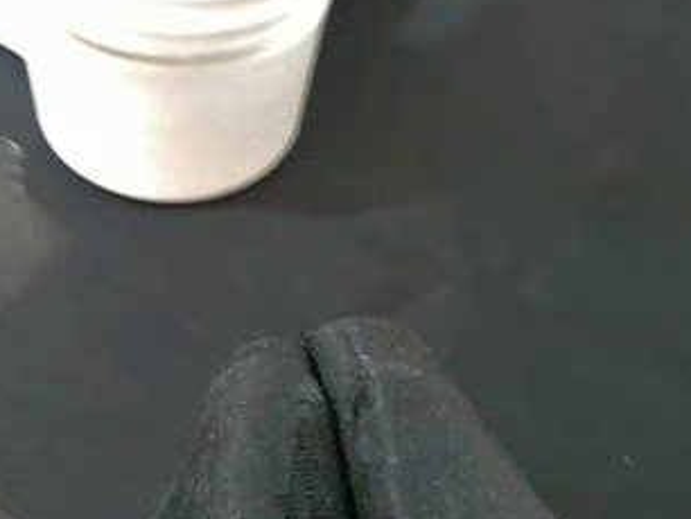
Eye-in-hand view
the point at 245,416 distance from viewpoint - 0.078 m
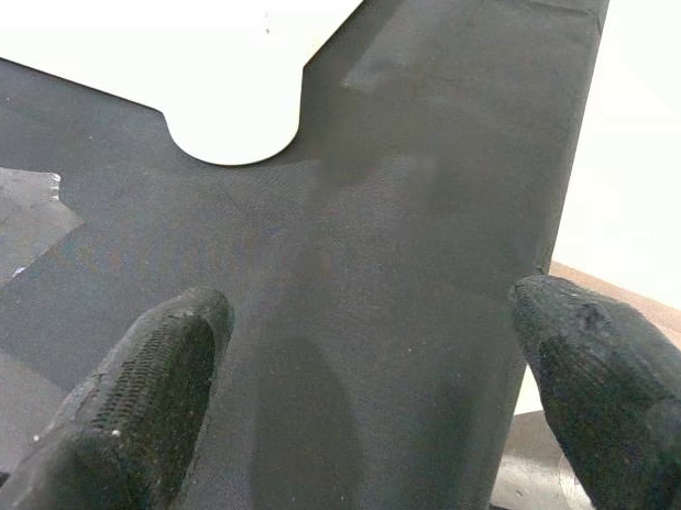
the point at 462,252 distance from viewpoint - 0.199 m
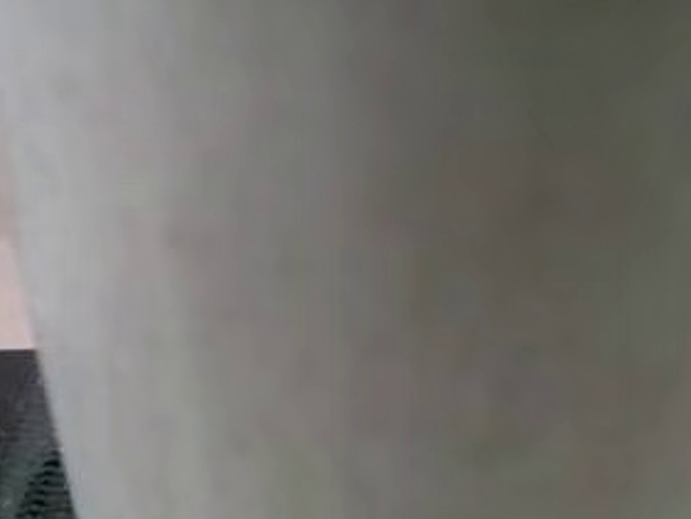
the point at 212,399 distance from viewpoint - 0.055 m
